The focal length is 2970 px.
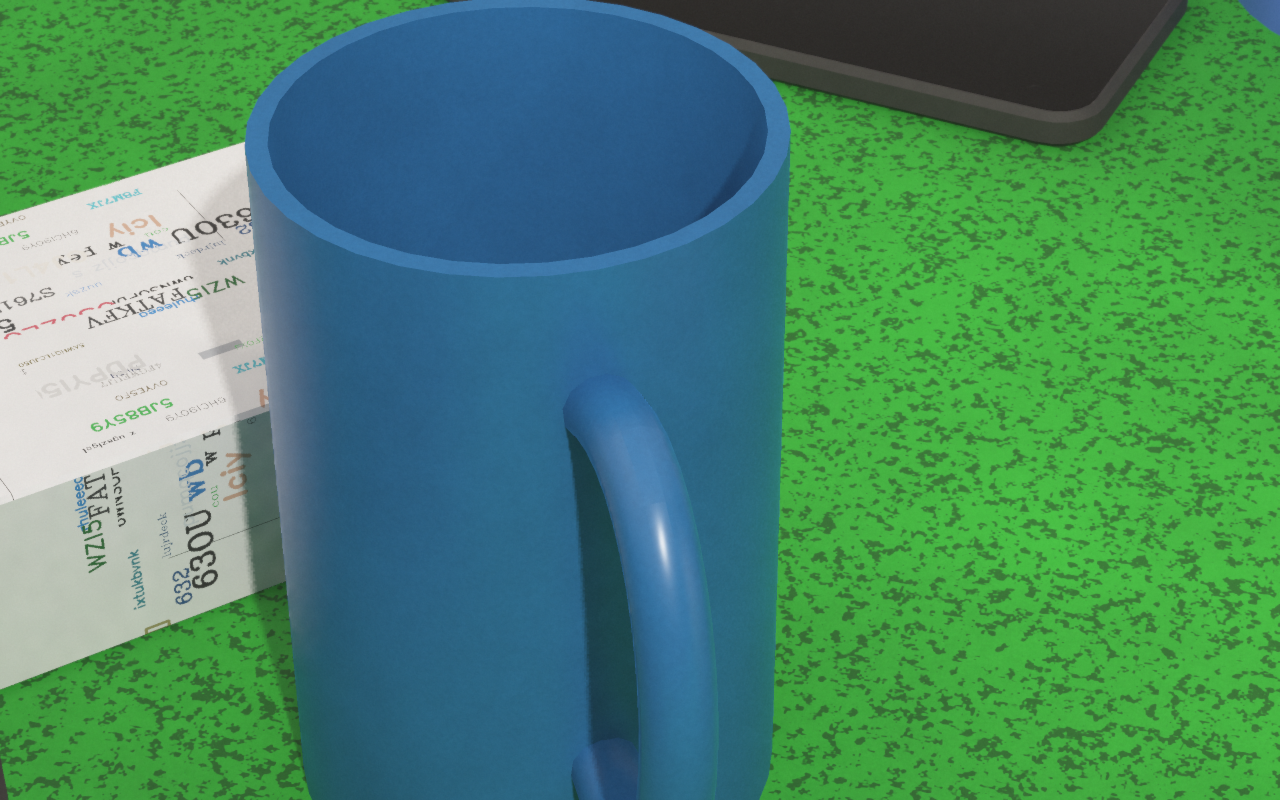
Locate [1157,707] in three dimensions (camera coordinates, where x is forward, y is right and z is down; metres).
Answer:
(0.465, 0.081, 0.048)

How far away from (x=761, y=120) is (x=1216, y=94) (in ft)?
0.798

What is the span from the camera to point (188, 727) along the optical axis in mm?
462

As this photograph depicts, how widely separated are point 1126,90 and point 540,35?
22.3 centimetres

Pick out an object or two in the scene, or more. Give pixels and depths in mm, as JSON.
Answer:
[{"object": "mug", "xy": [523, 399], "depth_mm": 376}]

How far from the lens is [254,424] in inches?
18.46

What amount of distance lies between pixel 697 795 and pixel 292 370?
3.08 inches

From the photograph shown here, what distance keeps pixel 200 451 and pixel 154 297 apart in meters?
0.039

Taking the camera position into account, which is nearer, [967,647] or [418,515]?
[418,515]

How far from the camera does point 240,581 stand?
19.06 inches

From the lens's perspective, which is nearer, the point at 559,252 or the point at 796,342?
the point at 559,252

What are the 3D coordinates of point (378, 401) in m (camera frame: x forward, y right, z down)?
(0.382, -0.034, 0.000)

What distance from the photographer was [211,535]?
1.561 ft

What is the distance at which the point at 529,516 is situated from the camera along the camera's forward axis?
0.387 m

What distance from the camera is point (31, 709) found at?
0.466 metres

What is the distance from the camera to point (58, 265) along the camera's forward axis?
1.646 feet

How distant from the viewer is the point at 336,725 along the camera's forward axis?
0.426 metres

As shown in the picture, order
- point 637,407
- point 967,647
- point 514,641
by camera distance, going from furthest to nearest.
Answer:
point 967,647 > point 514,641 > point 637,407
